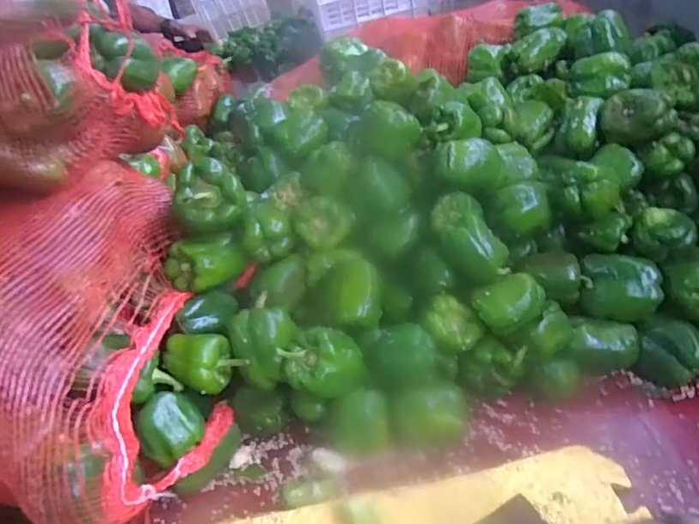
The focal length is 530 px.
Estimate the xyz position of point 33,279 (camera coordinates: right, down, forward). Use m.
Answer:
(-0.303, 0.017, 0.506)

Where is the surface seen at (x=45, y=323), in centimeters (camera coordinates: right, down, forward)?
(-28.0, 5.7, 48.6)

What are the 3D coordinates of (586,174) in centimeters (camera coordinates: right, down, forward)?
(28.5, -10.5, 63.4)

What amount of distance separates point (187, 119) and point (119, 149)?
0.630m

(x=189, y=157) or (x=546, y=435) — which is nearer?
(x=546, y=435)

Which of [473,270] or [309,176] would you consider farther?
[309,176]

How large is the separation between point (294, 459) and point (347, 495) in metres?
0.088

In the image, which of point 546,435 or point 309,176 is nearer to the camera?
point 546,435

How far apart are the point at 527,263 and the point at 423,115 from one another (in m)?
0.254

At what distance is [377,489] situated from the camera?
1.864ft

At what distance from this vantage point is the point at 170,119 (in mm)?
1194

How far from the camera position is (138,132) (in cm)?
69.7

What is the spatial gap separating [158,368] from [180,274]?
11.9 cm

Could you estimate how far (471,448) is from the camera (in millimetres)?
598

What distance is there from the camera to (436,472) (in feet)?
1.889

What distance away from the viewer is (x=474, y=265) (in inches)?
23.46

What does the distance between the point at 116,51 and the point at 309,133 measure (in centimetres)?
25.8

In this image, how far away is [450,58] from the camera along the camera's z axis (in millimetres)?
965

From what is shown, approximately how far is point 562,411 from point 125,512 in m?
0.483

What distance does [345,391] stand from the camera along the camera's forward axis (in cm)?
57.1

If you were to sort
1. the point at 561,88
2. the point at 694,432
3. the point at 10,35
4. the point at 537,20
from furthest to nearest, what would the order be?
1. the point at 537,20
2. the point at 561,88
3. the point at 694,432
4. the point at 10,35

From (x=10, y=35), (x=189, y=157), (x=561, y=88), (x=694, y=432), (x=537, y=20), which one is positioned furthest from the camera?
(x=189, y=157)

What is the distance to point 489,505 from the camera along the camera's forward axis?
0.533 meters
